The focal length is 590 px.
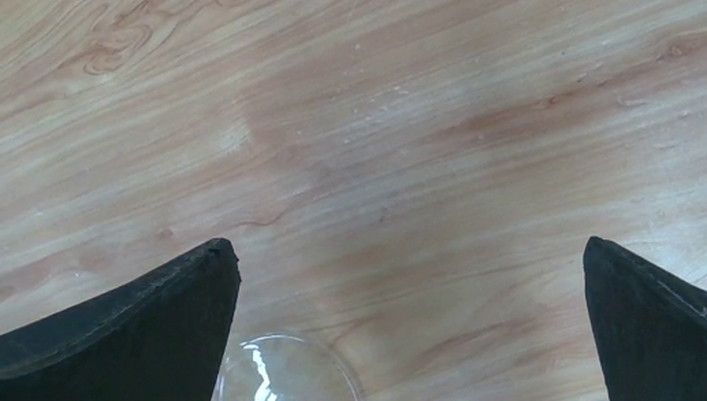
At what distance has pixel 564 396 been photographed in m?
0.260

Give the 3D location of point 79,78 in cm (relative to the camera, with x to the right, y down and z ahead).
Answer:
(-14.6, -6.6, 32.8)

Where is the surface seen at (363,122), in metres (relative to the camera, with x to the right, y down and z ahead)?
(0.005, -0.037, 0.277)

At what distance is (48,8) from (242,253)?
0.171 m

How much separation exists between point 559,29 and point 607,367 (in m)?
0.163

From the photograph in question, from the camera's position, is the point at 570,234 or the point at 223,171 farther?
the point at 223,171

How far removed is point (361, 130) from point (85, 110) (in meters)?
0.157

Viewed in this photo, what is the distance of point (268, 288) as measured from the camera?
304 mm

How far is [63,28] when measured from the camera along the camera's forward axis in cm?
32.7

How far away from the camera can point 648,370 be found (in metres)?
0.103

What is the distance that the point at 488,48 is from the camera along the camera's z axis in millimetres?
253

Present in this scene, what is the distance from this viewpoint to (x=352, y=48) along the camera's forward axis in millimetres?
275

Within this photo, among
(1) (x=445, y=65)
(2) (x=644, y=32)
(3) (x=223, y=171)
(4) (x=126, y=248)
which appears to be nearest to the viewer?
(2) (x=644, y=32)

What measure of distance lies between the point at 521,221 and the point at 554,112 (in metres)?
0.050

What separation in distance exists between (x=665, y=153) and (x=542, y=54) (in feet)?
0.220

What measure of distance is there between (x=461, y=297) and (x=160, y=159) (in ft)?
0.560

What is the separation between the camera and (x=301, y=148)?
289mm

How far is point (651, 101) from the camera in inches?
9.18

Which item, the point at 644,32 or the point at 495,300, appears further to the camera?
the point at 495,300

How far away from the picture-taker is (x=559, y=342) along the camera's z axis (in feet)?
0.847

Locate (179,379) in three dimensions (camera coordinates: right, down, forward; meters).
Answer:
(-0.033, 0.034, 0.118)

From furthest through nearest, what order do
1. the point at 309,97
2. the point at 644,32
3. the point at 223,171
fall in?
the point at 223,171 > the point at 309,97 > the point at 644,32

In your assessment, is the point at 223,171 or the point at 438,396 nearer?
the point at 438,396
